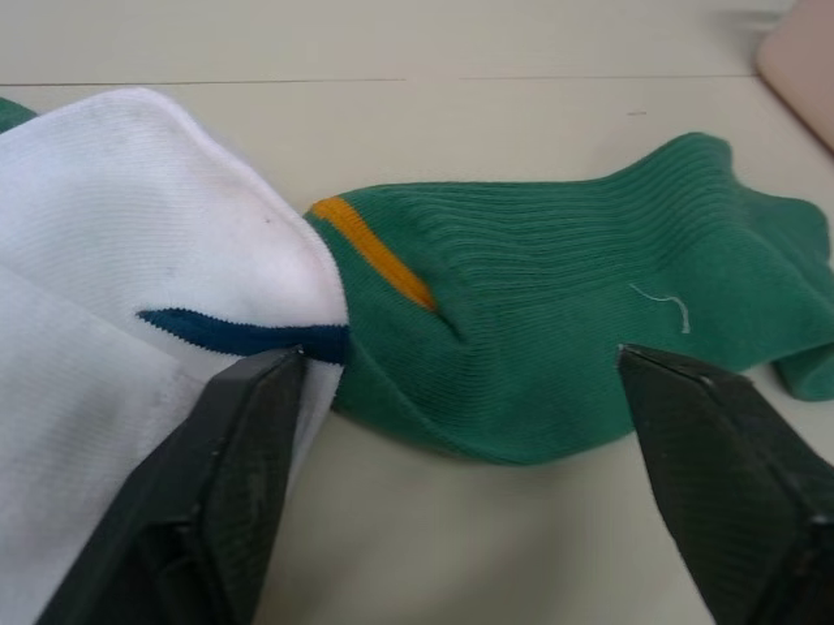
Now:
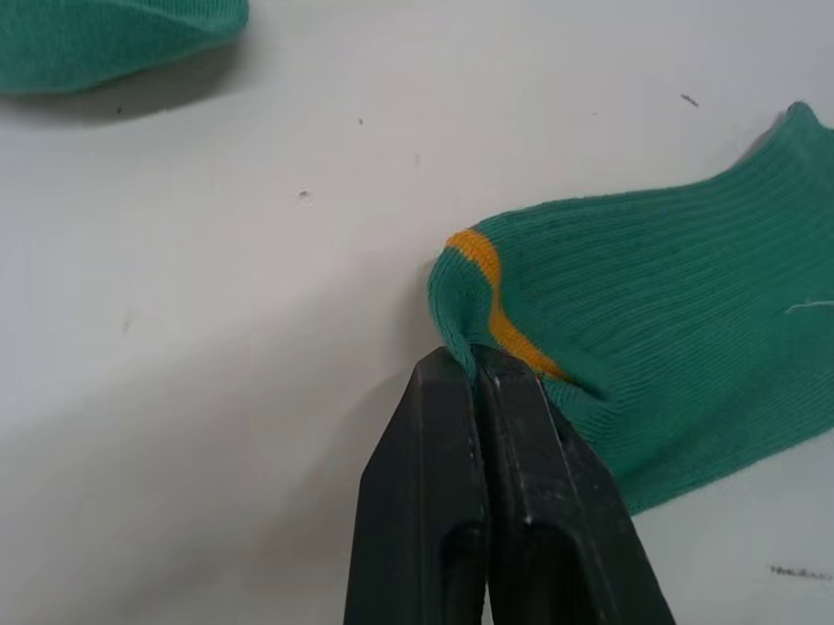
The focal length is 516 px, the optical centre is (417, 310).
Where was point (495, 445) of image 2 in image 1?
on the gripper
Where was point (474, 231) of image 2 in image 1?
moved
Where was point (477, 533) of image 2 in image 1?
on the gripper
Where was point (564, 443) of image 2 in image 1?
on the gripper
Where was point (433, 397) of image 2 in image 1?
on the gripper
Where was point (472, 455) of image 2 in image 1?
on the gripper
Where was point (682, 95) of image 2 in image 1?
out of view
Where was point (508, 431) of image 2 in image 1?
on the gripper
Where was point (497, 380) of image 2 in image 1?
on the gripper
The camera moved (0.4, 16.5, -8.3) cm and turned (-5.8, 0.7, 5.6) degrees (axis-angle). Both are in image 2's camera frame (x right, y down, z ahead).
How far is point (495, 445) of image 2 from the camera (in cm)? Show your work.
Match in image 1: it moves with the camera, so can't triangulate
Depth ≈ 6.7 cm
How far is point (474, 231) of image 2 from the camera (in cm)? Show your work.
Match in image 1: it moved, so can't triangulate
Depth ≈ 10.1 cm
